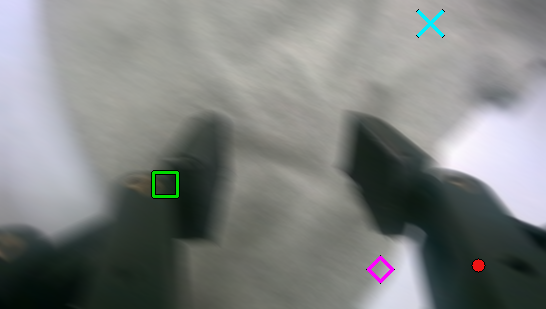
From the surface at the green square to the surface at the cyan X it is 23.8 cm.
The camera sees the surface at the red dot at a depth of 5.1 cm.
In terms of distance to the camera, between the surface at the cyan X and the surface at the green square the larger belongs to the surface at the cyan X.
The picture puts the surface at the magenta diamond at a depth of 13.4 cm.
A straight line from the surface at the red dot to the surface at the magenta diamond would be 9.1 cm long.
